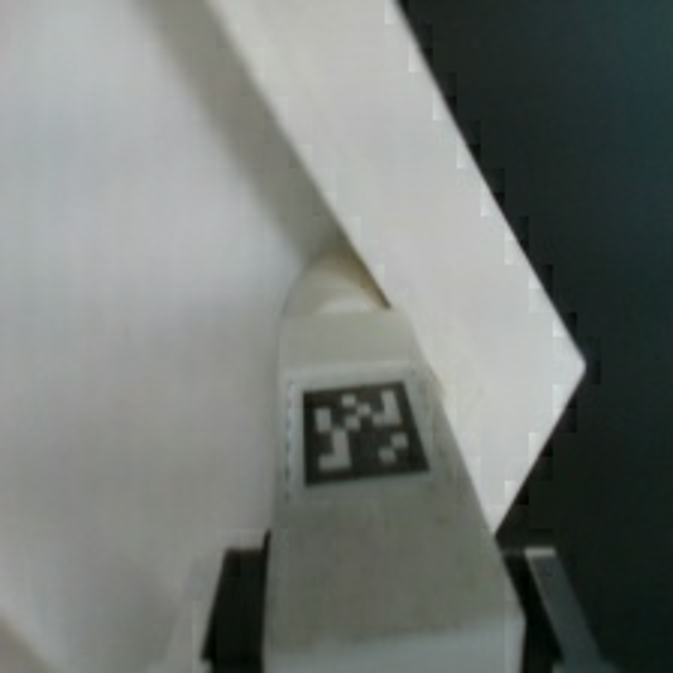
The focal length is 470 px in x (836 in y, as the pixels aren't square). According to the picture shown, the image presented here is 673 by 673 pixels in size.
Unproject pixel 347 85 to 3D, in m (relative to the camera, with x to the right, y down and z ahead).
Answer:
(0.001, -0.031, 0.106)

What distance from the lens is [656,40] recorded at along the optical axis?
0.14m

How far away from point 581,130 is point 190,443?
12.9cm

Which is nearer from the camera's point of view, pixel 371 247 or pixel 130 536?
pixel 371 247

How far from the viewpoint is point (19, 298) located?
0.13 metres

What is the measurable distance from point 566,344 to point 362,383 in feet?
0.21

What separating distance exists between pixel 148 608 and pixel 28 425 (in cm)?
4.8

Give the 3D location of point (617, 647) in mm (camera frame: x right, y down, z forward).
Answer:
(104, 67, 179)

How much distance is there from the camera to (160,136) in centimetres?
12.8

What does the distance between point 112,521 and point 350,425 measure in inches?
3.97

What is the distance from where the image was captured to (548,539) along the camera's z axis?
6.57 inches

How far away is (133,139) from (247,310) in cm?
4.0

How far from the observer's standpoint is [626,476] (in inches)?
6.51

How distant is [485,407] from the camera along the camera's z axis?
0.12m

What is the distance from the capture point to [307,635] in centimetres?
5.8

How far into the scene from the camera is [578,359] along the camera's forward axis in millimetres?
124

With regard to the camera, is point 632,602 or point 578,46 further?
point 632,602

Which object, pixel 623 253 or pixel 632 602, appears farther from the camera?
pixel 632 602

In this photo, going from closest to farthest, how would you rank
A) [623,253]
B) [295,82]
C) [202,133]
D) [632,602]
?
[295,82]
[202,133]
[623,253]
[632,602]

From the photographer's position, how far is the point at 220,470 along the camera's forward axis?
14.7 centimetres

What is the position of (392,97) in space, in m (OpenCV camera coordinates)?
(0.011, -0.030, 0.107)

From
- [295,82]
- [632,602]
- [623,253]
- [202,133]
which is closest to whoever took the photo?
[295,82]

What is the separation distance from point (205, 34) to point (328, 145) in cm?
4.2
